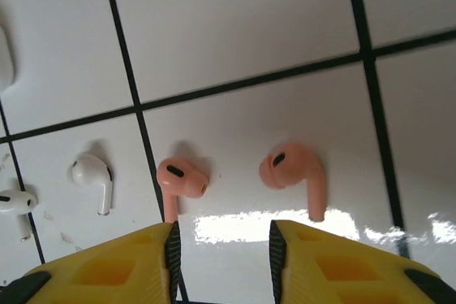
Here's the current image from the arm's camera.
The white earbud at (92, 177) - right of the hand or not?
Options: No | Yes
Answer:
No
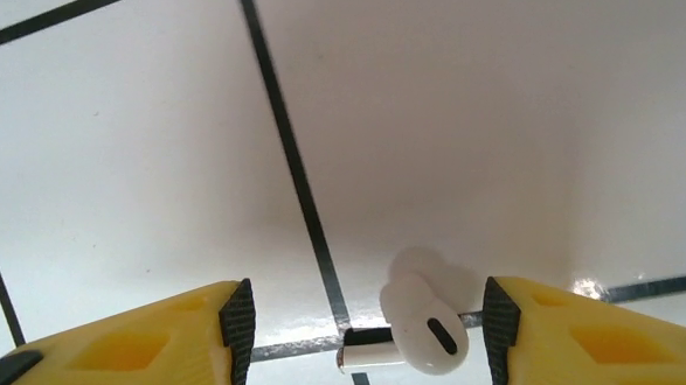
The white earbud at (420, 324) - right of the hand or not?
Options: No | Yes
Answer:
Yes
